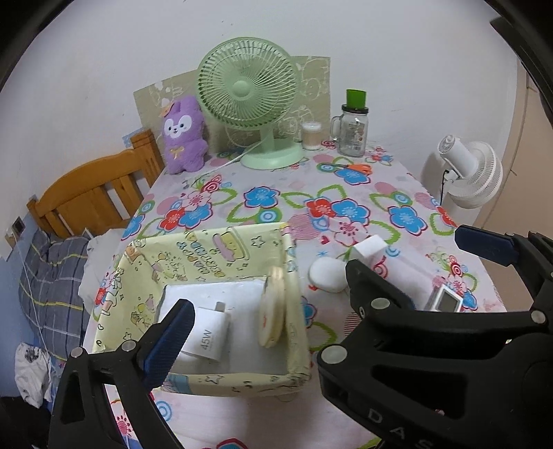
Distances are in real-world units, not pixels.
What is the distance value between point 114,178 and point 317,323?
2.572 ft

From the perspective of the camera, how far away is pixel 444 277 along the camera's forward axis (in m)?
0.25

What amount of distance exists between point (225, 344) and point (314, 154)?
509 millimetres

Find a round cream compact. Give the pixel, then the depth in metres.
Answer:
(273, 307), 0.182 metres

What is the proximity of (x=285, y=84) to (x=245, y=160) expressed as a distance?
0.777ft

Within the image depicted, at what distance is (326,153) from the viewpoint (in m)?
0.55

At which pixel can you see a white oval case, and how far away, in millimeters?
(327, 275), 262 millimeters

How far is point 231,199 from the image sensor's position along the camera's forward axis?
0.42m

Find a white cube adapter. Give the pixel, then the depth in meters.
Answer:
(370,249), 0.256 meters

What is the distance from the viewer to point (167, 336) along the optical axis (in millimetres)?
77

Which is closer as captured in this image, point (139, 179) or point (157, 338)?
point (157, 338)

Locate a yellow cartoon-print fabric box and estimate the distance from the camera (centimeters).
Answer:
(221,249), 22.8 centimeters

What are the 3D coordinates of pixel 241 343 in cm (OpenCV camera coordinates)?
(-4.3, 11.6, 21.9)

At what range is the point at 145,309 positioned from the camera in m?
0.21

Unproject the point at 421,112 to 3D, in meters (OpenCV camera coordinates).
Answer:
(0.513, -0.466, 0.531)

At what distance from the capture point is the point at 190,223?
384mm

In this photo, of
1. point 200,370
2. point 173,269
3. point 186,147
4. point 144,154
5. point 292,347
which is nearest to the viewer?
point 292,347

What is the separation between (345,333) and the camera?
223 millimetres

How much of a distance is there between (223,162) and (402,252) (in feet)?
1.63

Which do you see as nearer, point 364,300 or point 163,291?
point 364,300

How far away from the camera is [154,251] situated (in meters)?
0.22
